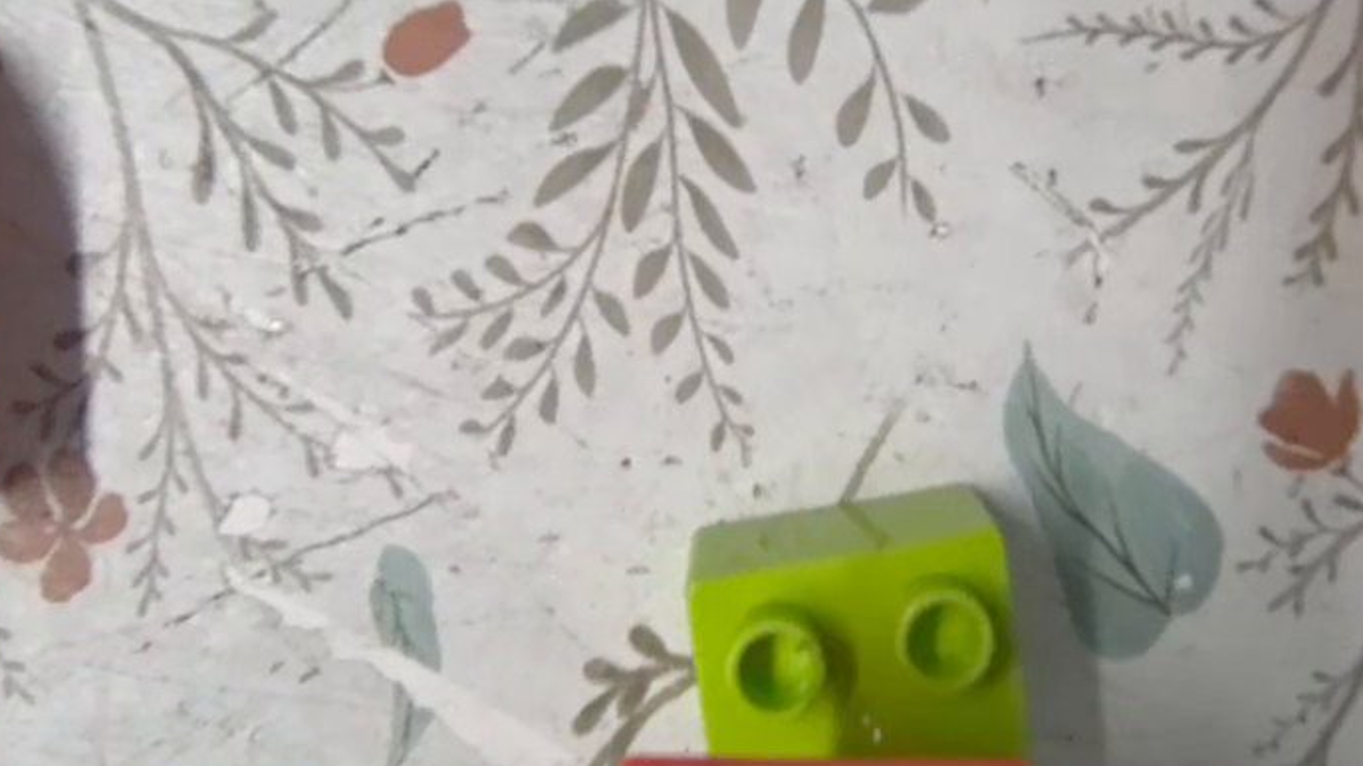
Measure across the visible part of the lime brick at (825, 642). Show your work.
Actual span ~ 3.0 cm
Endpoints: (697, 658), (1012, 619)
Span in pixels = sqrt((1012 - 697)**2 + (658 - 619)**2) = 317 px
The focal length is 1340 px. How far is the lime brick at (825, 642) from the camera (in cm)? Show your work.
Depth = focal length * actual span / span in pixels = 1340 * 3.0 / 317 = 12.7 cm
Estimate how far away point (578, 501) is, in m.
0.145
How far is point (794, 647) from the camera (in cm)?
12.7
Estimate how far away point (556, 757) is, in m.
0.147
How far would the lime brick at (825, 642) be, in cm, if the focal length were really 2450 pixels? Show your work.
Depth = focal length * actual span / span in pixels = 2450 * 3.0 / 317 = 23.2 cm
